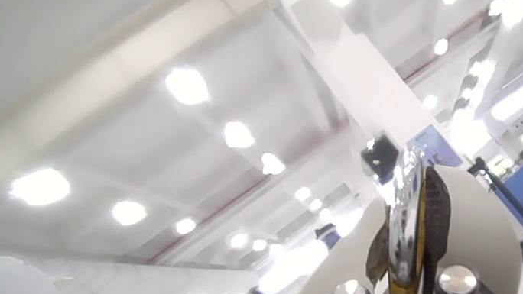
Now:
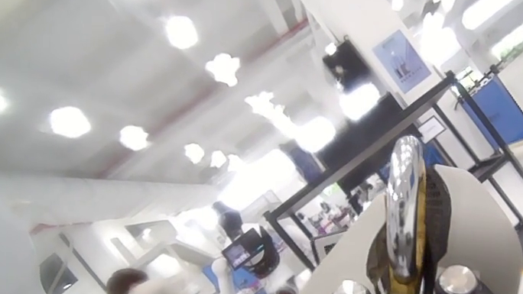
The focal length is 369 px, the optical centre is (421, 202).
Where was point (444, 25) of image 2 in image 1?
[474, 118]
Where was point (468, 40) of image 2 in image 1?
[497, 131]
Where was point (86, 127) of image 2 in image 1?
[142, 215]
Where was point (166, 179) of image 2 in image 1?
[209, 266]
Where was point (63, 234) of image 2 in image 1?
out of view
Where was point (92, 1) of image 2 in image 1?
[162, 107]
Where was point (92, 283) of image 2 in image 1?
out of view
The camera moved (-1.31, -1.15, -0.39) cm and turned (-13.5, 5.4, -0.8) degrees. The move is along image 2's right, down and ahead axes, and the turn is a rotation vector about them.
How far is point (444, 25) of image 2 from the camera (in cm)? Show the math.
In image 1: (474, 118)
Lens distortion: small
Without the rotation = (474, 118) rotated by (13.5, -5.4, 0.8) degrees = (444, 21)
Shift in y = 21 − 25 = -4 px, too small to triangulate
Estimated depth ≈ 632.3 cm
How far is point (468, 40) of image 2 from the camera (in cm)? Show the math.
In image 1: (497, 131)
Lens distortion: small
Without the rotation = (497, 131) rotated by (13.5, -5.4, 0.8) degrees = (467, 38)
Shift in y = 38 − 40 = -2 px, too small to triangulate
Estimated depth ≈ 626.5 cm
